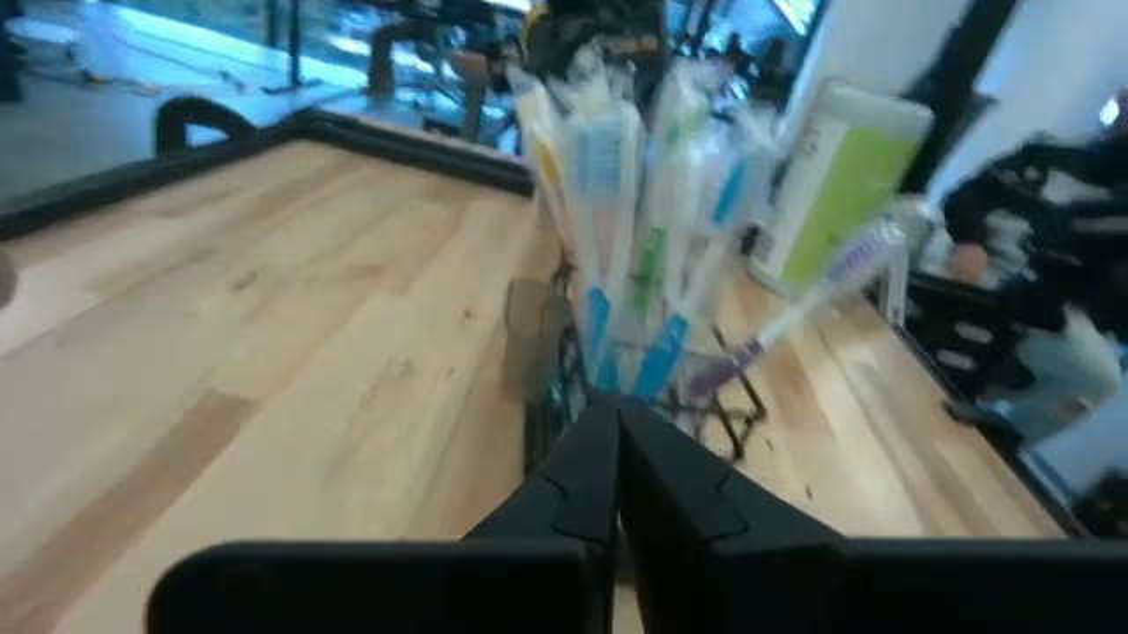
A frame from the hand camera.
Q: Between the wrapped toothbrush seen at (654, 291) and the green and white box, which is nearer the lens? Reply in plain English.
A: Pretty sure it's the wrapped toothbrush.
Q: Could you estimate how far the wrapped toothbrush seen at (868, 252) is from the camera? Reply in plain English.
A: The depth is 21.1cm.
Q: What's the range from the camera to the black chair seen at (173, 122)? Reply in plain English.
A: The camera is 59.7cm from the black chair seen at (173, 122).
